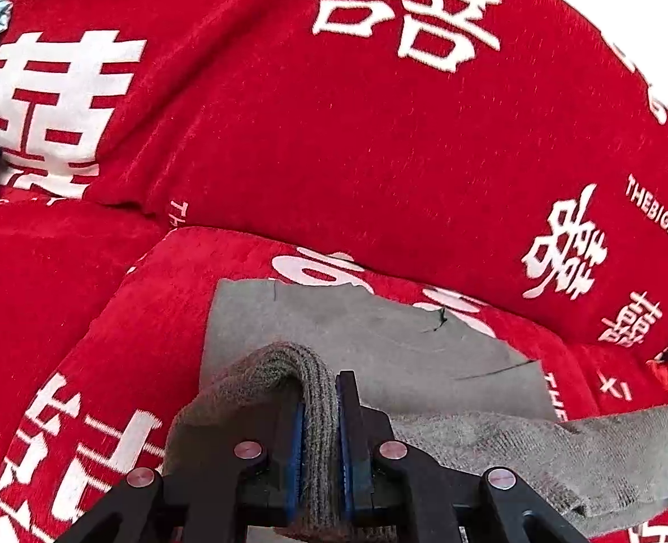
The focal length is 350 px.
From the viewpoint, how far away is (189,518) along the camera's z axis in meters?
0.053

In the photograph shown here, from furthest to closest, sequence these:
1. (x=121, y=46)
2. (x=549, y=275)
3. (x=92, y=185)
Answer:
(x=549, y=275), (x=92, y=185), (x=121, y=46)

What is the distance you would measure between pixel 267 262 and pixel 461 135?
0.303 metres

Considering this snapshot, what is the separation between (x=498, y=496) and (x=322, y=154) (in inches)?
15.94

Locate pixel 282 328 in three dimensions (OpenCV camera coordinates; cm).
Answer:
(-5.2, 5.8, 34.5)

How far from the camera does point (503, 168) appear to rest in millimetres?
420

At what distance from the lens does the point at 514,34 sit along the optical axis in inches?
13.87

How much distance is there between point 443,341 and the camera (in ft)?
1.368

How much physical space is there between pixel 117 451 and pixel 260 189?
34.4 centimetres

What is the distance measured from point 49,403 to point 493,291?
0.594 metres

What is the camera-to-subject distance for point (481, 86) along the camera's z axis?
381 mm

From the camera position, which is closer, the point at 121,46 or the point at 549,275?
the point at 121,46

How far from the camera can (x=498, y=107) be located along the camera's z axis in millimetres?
391

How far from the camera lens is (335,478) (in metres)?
0.085

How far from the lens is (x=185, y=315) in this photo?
0.336m

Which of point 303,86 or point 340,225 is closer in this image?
point 303,86

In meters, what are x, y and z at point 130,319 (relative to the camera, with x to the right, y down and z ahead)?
(-0.211, 0.048, 0.315)

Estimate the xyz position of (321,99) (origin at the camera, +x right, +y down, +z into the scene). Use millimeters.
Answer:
(-13, -209, 387)

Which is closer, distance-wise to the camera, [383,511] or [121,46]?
[383,511]

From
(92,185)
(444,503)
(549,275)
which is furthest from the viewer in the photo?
(549,275)

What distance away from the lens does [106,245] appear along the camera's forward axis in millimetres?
388

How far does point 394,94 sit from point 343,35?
0.324ft

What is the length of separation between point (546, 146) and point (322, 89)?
0.322 m
